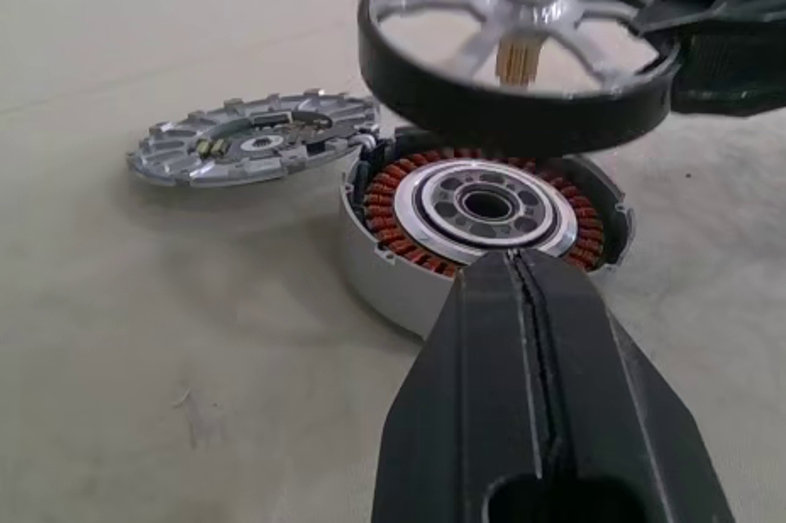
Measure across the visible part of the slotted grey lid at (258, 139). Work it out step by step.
True size ≈ 7.9 cm
Edge pixels: (127, 157), (379, 124)
Size in pixels = √((379 − 127)² + (157 − 124)²) = 254 px
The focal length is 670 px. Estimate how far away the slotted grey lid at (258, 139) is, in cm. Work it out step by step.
Distance from the camera = focal length × true size ÷ size in pixels = 670 × 7.9 ÷ 254 = 20.8 cm
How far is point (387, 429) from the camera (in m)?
0.065
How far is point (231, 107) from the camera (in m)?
0.249
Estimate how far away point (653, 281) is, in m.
0.209
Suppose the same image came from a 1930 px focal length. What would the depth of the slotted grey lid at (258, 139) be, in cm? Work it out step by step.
Distance from the camera = focal length × true size ÷ size in pixels = 1930 × 7.9 ÷ 254 = 60.0 cm
